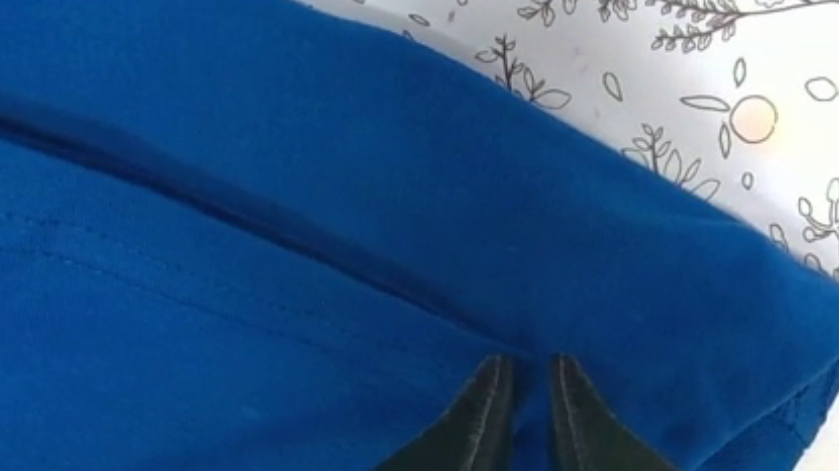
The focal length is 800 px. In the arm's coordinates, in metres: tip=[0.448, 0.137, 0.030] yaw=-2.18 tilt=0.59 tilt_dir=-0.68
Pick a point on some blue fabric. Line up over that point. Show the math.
Blue fabric: pixel (219, 231)
Where the gripper would land: (528, 366)
Gap right in the picture ≈ -0.056 m
Gap up in the picture ≈ 0.027 m
Picture right, in the arm's axes = (cos(yaw), sin(yaw)) = (cos(-2.18), sin(-2.18)) = (-0.572, -0.820)
Picture up, in the arm's axes = (-sin(yaw), cos(yaw)) = (0.820, -0.572)
Move = gap right · picture right + gap up · picture up = -0.056 · (-0.572, -0.820) + 0.027 · (0.820, -0.572) = (0.054, 0.030) m
New position = tip + move = (0.448, 0.137) + (0.054, 0.030) = (0.502, 0.167) m
Distance to move = √(0.054² + 0.030²) = 0.062 m
Lined up before the move (within 0.02 m)? 0.062 ≥ 0.02, so no
